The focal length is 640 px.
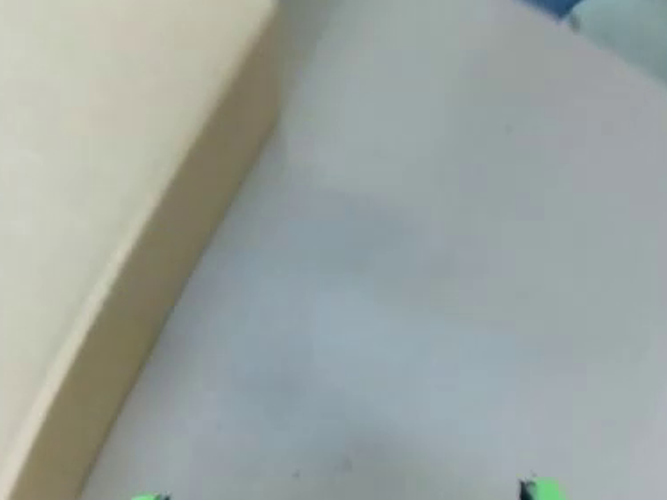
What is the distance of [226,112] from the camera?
0.255 meters

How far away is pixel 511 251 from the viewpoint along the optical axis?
343mm

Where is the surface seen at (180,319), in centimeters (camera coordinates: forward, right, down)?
(32.5, -8.0, 3.5)

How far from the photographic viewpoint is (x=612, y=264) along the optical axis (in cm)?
34.5

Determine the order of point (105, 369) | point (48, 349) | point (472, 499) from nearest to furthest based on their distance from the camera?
point (48, 349)
point (105, 369)
point (472, 499)

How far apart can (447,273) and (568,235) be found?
0.076m

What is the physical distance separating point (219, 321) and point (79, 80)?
15.0 cm

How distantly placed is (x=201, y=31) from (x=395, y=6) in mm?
177

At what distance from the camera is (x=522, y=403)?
12.73 inches

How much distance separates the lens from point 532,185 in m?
0.353

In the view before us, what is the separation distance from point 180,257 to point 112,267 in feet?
0.242

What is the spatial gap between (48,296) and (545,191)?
267 millimetres

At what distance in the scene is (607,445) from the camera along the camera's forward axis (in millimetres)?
319

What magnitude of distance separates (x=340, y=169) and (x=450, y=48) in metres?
0.105

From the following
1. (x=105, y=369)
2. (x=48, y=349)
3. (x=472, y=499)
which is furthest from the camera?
(x=472, y=499)

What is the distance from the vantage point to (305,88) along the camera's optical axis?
0.359 m

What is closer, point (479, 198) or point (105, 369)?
point (105, 369)

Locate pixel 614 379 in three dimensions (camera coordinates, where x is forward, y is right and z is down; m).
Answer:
(0.329, 0.157, 0.069)

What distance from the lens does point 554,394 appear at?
0.325 meters

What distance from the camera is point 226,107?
252 millimetres

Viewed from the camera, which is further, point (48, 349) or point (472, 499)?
point (472, 499)

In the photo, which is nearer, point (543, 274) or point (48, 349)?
point (48, 349)

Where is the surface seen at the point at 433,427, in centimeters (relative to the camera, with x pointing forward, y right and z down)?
(31.8, 5.2, 9.1)
